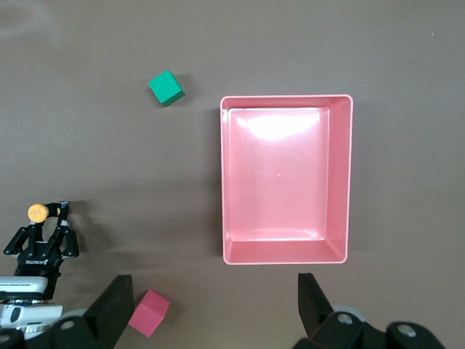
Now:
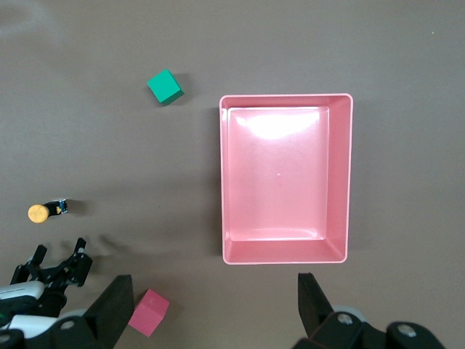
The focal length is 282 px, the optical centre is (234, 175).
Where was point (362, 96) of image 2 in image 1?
[363, 97]
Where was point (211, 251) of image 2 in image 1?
[211, 252]
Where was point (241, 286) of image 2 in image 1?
[241, 287]
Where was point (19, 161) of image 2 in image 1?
[21, 161]
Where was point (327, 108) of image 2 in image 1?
[327, 109]
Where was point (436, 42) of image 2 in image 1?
[435, 44]
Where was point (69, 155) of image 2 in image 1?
[70, 155]
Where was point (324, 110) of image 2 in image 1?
[324, 111]
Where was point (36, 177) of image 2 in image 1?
[37, 177]
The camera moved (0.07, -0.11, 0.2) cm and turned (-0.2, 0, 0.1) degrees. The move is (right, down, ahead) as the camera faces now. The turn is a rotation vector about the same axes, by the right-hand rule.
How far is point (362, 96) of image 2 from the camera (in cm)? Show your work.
In image 1: (363, 97)
Lens distortion: small
Corrected for the turn = (363, 97) rotated by (0.2, 0, -0.1) degrees = (363, 96)
Shift in x = 363 - 362 = 1 px, too small to triangulate
Depth by eye ≈ 59.8 cm
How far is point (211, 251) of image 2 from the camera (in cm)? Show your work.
In image 1: (211, 252)
Lens distortion: small
Corrected for the turn = (211, 252) rotated by (0.2, 0, -0.1) degrees = (211, 251)
Shift in x = 211 - 211 = 0 px, too small to triangulate
Depth by eye ≈ 65.1 cm
